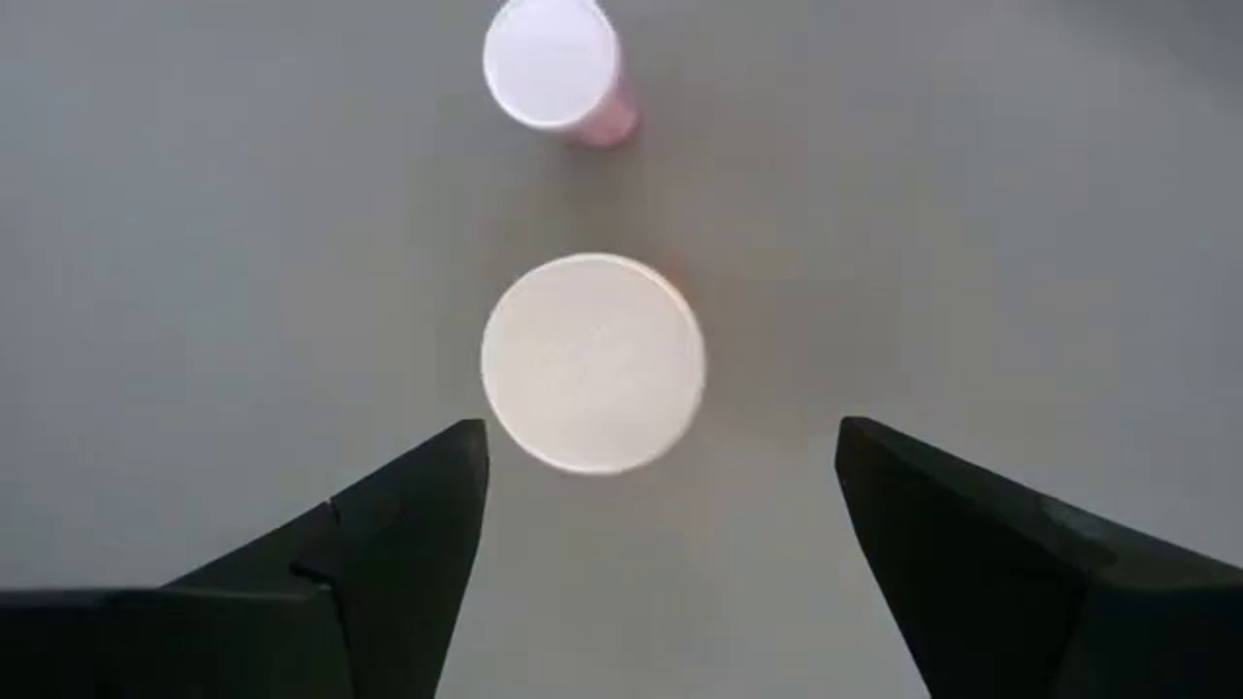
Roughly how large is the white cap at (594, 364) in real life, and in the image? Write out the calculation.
Physical size ≈ 4.5 cm
Edge pixels: (482, 364), (704, 364)
Size in pixels = 704 − 482 = 222 px
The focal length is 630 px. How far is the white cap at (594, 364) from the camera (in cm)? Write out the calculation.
Distance = focal length × physical size / size in pixels = 630 × 4.5 / 222 = 12.8 cm
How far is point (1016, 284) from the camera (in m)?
0.171
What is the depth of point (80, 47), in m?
0.200
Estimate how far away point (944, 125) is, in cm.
16.6
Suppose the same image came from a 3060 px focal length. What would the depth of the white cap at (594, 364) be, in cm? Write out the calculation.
Distance = focal length × physical size / size in pixels = 3060 × 4.5 / 222 = 62.0 cm
